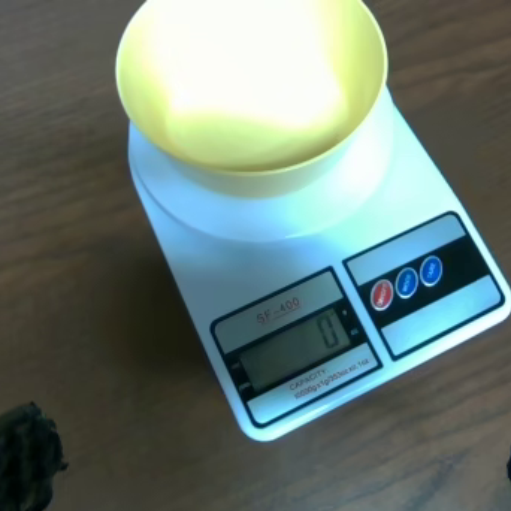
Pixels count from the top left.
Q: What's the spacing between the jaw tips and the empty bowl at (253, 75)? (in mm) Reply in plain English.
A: Close to 212 mm.
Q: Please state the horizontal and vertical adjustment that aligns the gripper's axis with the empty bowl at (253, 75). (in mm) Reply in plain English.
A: You'd move 18 mm left and 52 mm up.
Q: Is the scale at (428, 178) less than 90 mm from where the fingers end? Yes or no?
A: no
